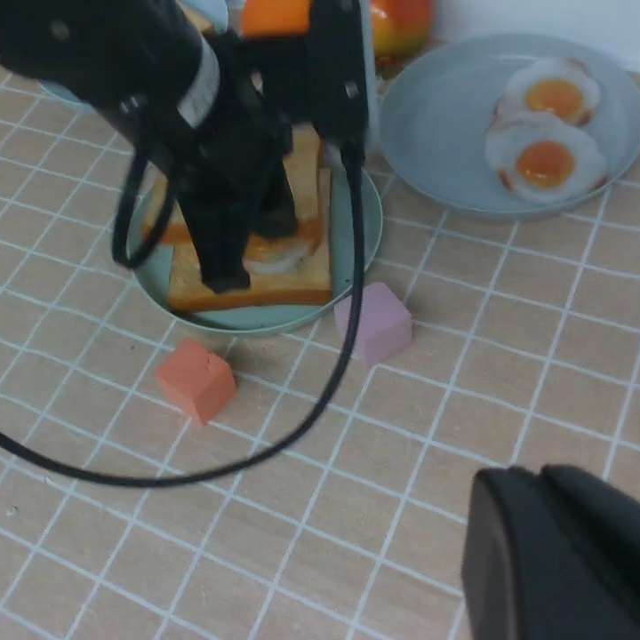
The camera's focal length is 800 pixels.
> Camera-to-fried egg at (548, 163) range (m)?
0.576 metres
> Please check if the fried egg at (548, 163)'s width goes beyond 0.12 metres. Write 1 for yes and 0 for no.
0
